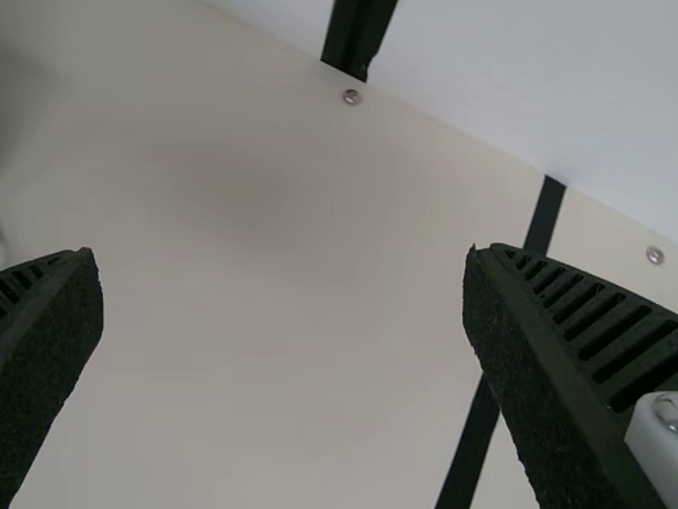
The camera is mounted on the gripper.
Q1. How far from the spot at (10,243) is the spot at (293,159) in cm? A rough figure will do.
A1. approx 19 cm

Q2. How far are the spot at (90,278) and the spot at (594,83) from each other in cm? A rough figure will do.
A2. ~32 cm

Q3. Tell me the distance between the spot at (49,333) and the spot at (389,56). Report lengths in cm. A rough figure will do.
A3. About 33 cm.

